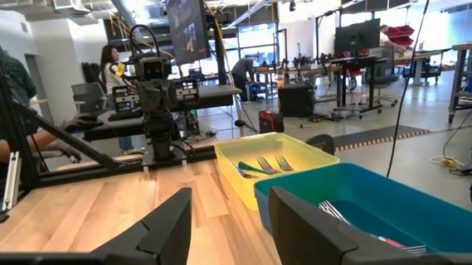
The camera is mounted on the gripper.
From the end effector fingertips to the blue tray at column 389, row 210 it is 38.7cm.
